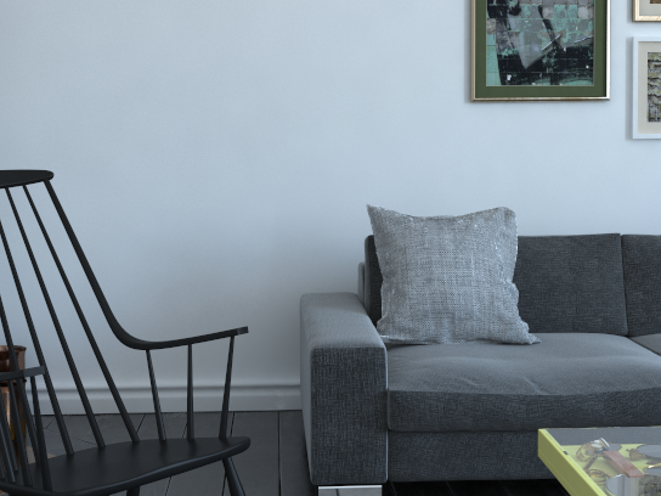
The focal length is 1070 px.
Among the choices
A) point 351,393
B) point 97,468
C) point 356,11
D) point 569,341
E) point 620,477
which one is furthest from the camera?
point 620,477

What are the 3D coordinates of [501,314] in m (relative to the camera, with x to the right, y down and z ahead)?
(0.57, 0.22, 3.57)

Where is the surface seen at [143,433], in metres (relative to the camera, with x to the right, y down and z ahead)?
(-0.68, 0.67, 3.98)

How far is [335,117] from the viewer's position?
419 centimetres

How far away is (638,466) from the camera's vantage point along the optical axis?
10768mm

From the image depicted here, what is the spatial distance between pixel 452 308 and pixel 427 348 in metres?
0.16

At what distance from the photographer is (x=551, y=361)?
3.38 m

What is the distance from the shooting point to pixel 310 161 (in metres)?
4.20

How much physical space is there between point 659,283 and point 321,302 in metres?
1.23

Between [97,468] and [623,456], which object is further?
[623,456]

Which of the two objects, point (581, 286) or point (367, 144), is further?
point (367, 144)

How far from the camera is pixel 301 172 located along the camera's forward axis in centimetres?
420

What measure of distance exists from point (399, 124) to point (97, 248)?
1.28 meters

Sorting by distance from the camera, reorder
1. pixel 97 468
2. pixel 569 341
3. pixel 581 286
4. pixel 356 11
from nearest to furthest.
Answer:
pixel 97 468, pixel 569 341, pixel 581 286, pixel 356 11

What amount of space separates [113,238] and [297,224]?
72 cm

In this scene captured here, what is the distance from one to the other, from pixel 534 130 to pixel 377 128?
63cm

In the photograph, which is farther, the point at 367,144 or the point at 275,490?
the point at 367,144

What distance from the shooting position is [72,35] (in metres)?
4.09

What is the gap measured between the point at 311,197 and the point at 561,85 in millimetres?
1089

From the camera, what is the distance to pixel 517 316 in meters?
3.58

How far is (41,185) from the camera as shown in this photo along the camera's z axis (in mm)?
4150

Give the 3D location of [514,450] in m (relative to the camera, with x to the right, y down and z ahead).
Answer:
(0.54, 0.59, 3.17)

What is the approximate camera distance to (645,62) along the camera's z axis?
4.22 meters
